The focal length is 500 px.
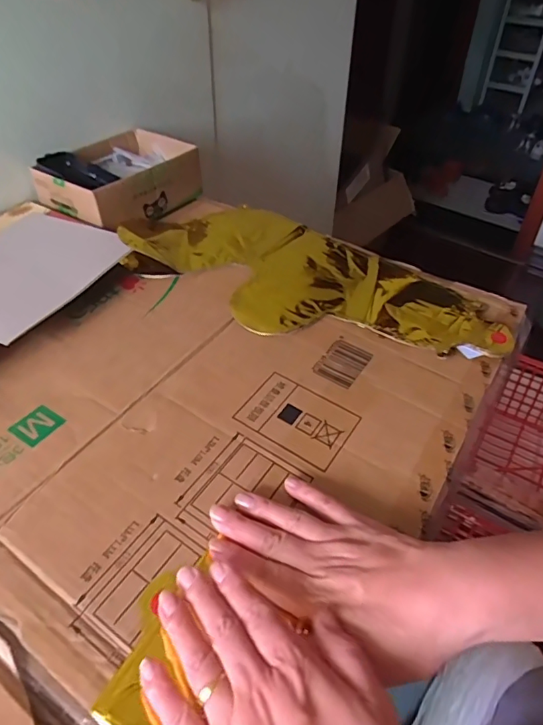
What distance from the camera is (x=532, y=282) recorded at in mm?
2330

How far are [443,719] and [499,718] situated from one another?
0.157 ft

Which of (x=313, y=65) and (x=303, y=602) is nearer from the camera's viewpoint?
(x=303, y=602)

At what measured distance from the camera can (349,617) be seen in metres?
0.293

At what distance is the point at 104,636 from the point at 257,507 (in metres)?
0.120

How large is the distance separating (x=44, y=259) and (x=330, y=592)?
45.6 cm

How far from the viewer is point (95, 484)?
0.381 metres

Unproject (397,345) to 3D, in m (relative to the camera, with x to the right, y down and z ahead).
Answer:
(0.127, -0.018, 0.503)

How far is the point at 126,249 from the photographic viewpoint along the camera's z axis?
560 millimetres

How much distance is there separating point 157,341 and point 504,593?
0.343 meters

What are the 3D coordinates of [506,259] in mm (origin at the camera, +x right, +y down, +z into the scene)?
(1088, -478, 2285)

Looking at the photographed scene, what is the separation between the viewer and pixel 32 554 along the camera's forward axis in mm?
342

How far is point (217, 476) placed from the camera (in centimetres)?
38.9

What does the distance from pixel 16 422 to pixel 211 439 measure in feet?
0.536

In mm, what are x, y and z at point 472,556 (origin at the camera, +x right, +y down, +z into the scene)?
(117, 113, 299)

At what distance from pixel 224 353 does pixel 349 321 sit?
136 mm

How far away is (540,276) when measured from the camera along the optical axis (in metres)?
2.316

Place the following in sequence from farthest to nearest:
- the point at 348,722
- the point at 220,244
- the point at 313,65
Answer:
the point at 313,65 → the point at 220,244 → the point at 348,722

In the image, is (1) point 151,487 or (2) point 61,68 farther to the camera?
(2) point 61,68

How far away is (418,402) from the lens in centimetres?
45.0

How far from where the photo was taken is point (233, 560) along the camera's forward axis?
332 millimetres

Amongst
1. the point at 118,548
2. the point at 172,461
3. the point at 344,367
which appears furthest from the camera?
the point at 344,367

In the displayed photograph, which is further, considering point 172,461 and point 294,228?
point 294,228
